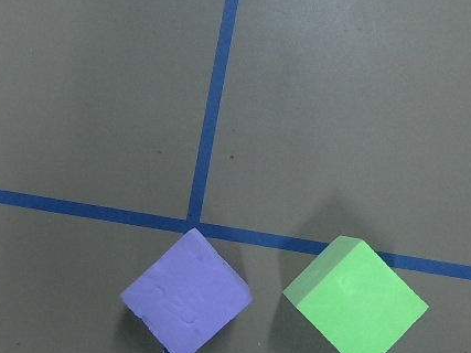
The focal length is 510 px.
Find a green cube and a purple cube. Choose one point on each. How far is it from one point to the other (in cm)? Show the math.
Green cube: pixel (346, 292), depth ≈ 31.8 cm
Purple cube: pixel (190, 292), depth ≈ 31.9 cm
Gap in the image plane ≈ 9.8 cm
Depth gap = 31.9 - 31.8 = 0.1 cm
Distance = sqrt(gap in the image plane^2 + depth gap^2) = sqrt(9.8^2 + 0.1^2) = 9.8 cm
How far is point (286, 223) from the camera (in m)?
0.380
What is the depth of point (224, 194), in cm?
38.0
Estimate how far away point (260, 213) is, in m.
0.380
